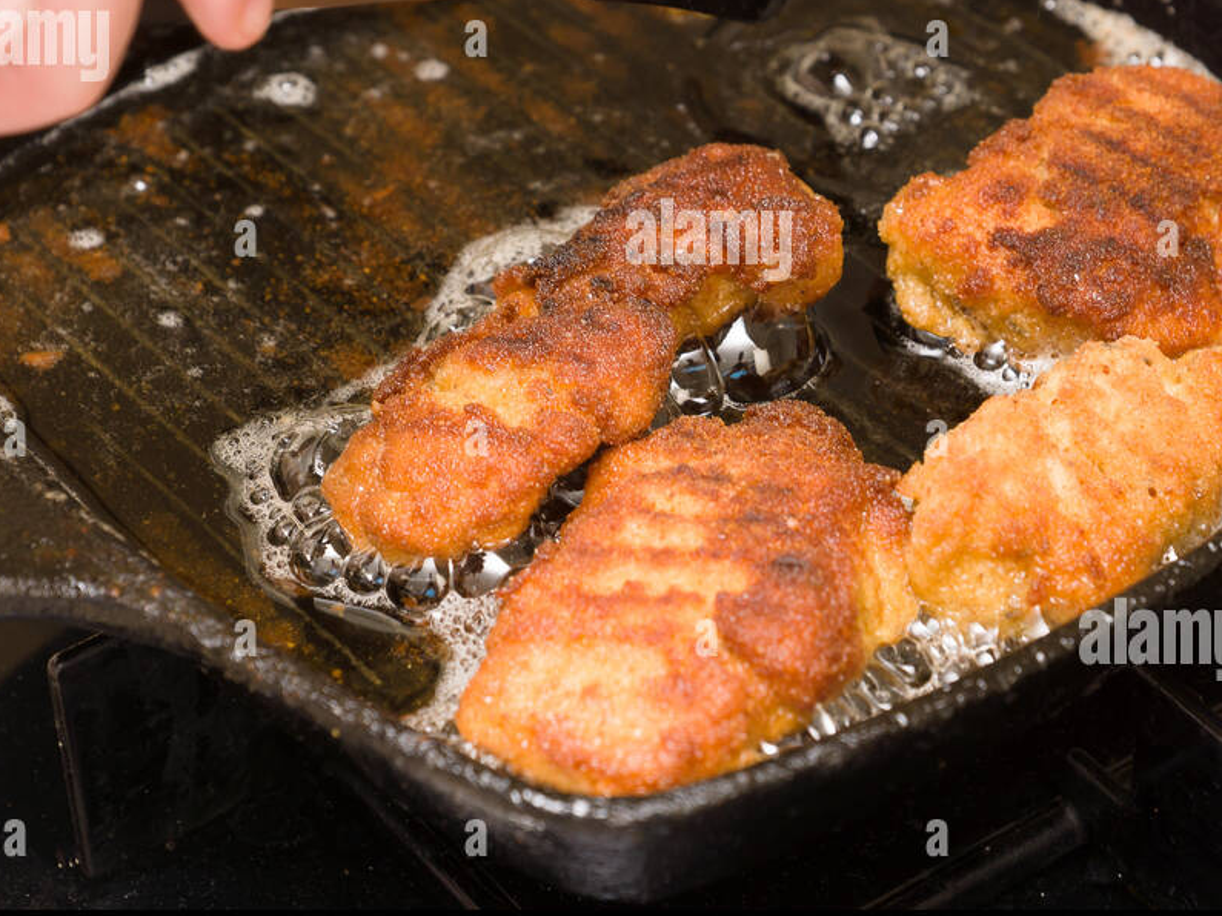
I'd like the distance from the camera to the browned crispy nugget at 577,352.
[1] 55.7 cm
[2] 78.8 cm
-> 1
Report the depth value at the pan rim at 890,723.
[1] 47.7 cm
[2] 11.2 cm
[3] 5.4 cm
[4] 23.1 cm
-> 1
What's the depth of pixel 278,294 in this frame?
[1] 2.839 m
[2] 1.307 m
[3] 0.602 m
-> 3
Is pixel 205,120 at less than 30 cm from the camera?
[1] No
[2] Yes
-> 1
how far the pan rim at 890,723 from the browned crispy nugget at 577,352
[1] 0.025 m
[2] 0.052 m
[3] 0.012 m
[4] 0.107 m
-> 4
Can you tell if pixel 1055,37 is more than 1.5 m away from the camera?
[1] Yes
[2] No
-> 2
